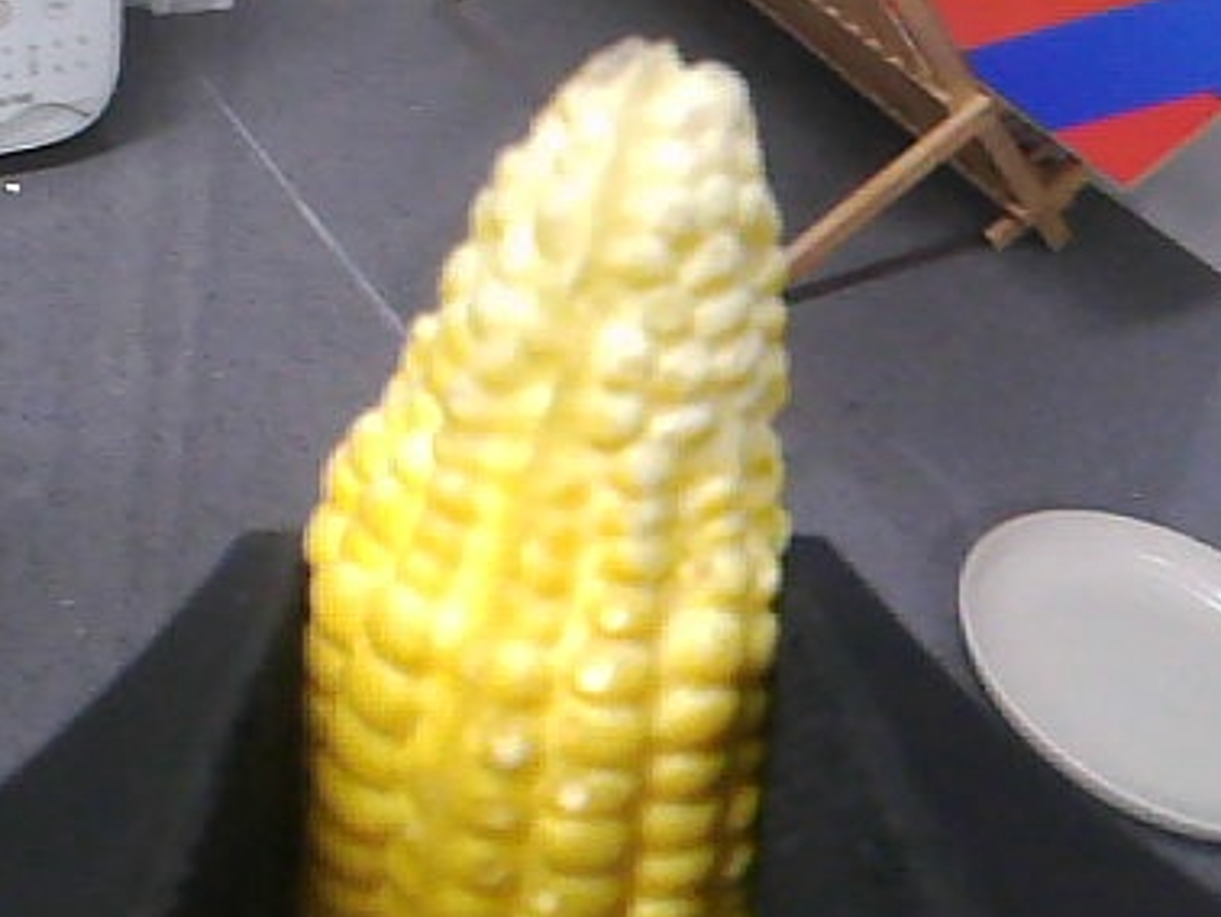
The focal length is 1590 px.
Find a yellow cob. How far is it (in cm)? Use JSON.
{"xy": [550, 527], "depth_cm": 10.5}
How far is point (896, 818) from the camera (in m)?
0.082
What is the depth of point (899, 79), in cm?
101.7
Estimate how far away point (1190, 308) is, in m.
1.077
